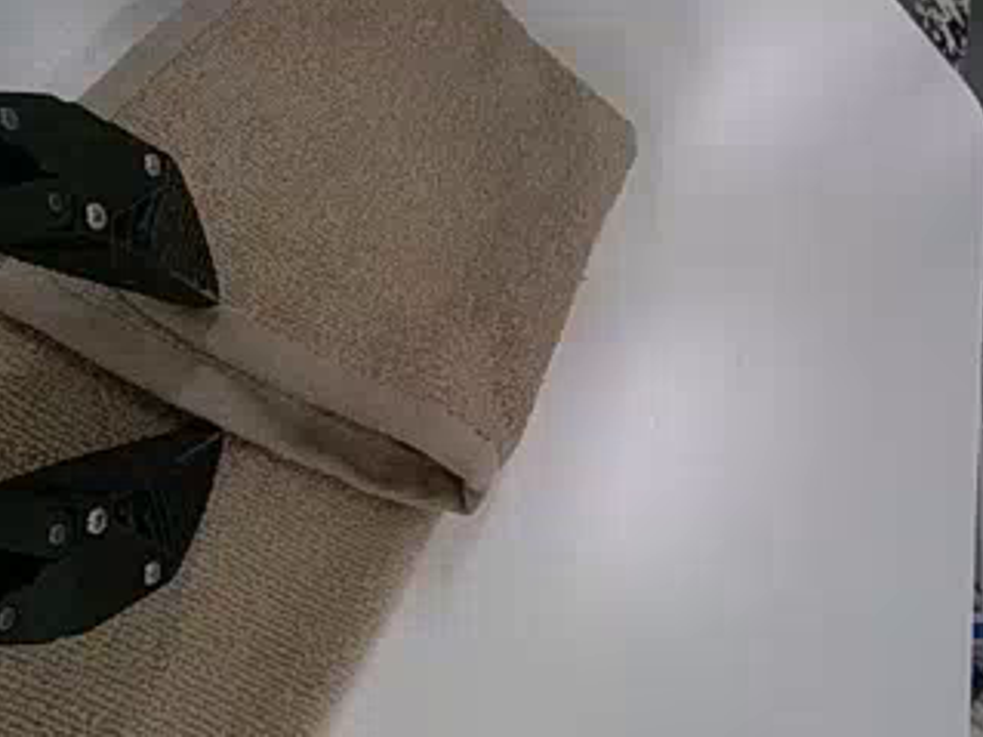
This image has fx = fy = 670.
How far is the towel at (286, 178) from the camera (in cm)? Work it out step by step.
True span ≈ 17.9 cm
Endpoints: (100, 85), (566, 318)
Apparent span = √((566 - 100)² + (318 - 85)²) = 521 px
Depth = focal length · true span / apparent span = 670 · 17.9 / 521 = 23.0 cm
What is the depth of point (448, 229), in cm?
25.2
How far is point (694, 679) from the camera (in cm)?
26.6
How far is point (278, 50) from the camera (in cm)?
23.9
